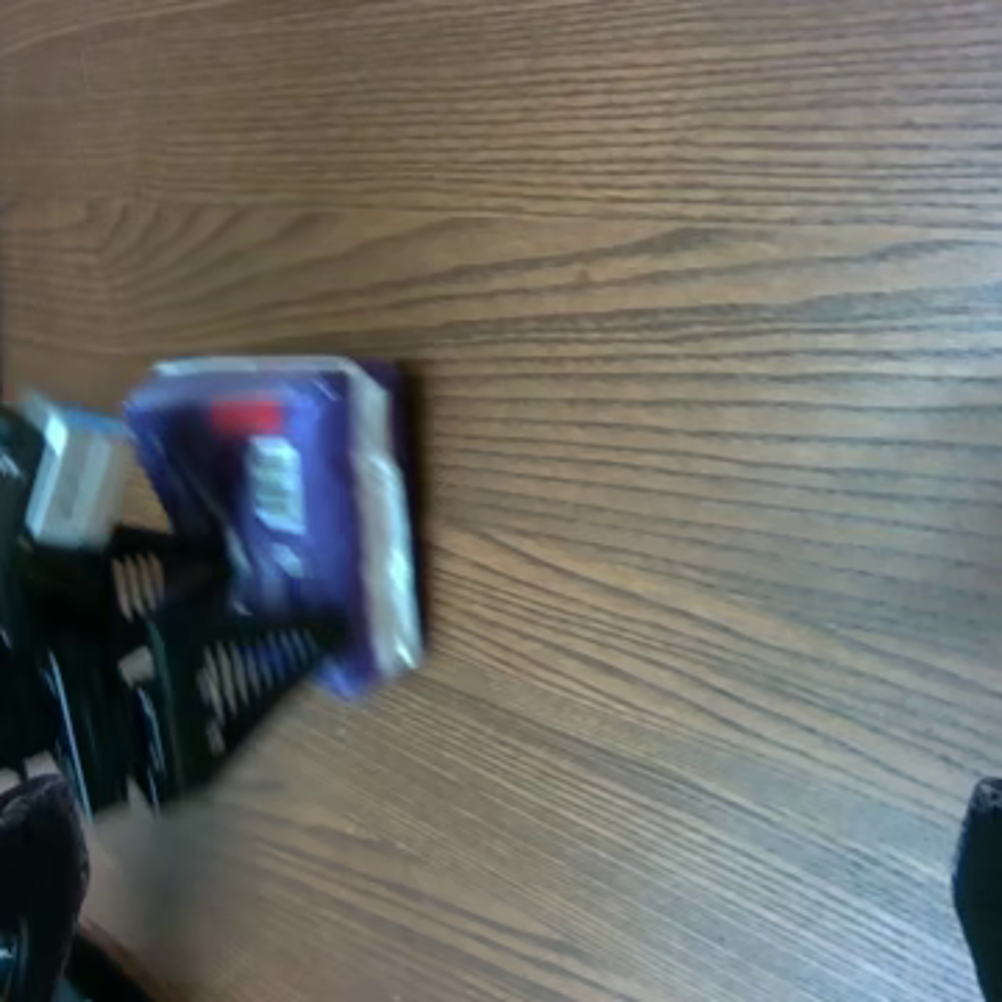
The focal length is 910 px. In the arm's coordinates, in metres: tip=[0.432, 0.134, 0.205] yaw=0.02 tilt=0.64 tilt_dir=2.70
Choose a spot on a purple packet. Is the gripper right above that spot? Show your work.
Purple packet: pixel (265, 432)
Going straight down, the gripper lands at: (915, 523)
Gap right in the image ≈ -0.229 m
Gap up in the image ≈ 0.018 m
Image right, in the arm's axes = (cos(yaw), sin(yaw)) = (cos(0.02), sin(0.02)) = (1.000, 0.020)
Image up, in the arm's axes = (-sin(yaw), cos(yaw)) = (-0.020, 1.000)
Move = gap right × image right + gap up × image up = -0.229 × (1.000, 0.020) + 0.018 × (-0.020, 1.000) = (-0.229, 0.013) m
New position = tip + move = (0.432, 0.134) + (-0.229, 0.013) = (0.203, 0.147) m
Length of the move = √((-0.229)² + 0.013²) = 0.229 m
Lined up (within 0.02 m)? 0.229 ≥ 0.02, so no
